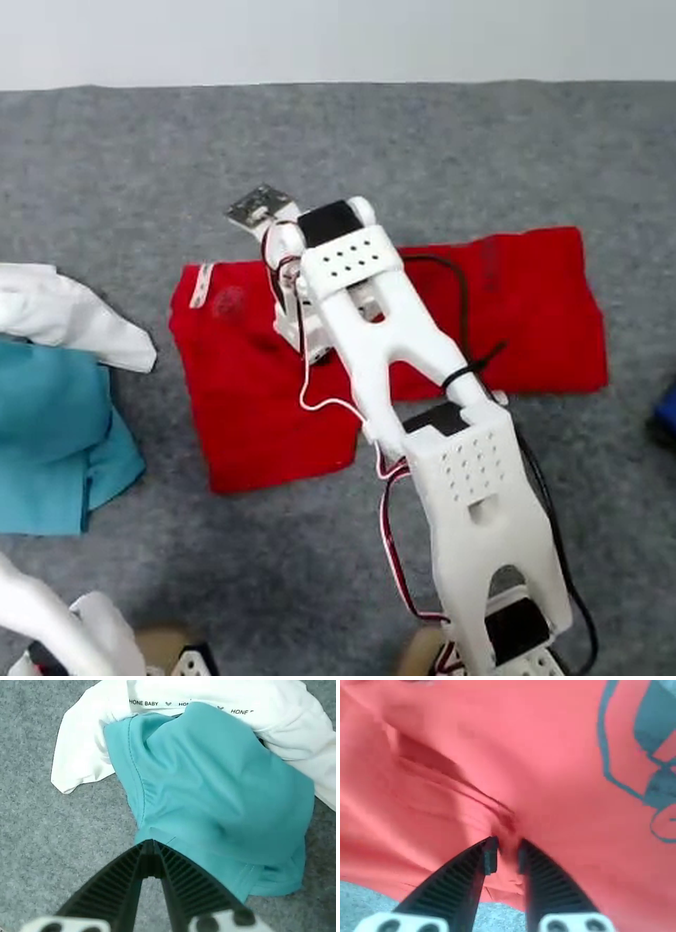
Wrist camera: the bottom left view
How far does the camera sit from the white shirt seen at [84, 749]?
approximately 23.7 cm
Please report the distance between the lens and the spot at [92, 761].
approximately 24.3 cm
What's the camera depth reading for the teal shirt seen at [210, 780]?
approximately 17.6 cm
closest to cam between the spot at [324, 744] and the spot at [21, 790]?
the spot at [324, 744]
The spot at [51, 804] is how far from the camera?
approximately 26.2 cm
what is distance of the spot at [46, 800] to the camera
approximately 26.3 cm
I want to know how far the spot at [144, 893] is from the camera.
approximately 24.3 cm
